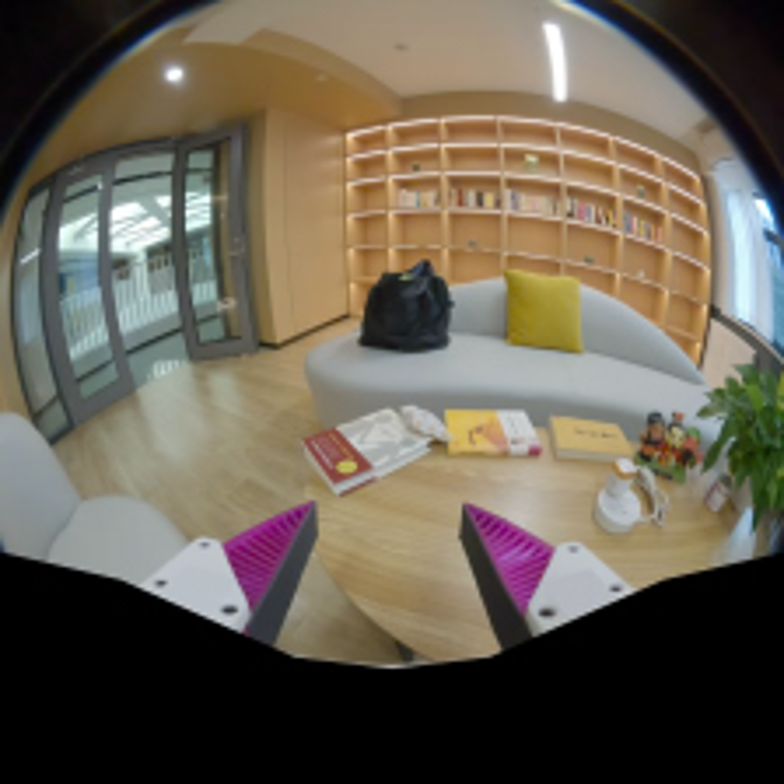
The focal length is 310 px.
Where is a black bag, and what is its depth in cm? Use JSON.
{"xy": [407, 309], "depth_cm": 112.9}
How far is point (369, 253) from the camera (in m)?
2.98
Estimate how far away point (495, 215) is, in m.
2.38
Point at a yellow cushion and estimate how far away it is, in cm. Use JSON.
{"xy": [544, 309], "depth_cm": 125.6}
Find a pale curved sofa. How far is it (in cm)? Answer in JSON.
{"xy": [491, 358], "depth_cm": 117.4}
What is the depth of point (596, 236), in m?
2.03
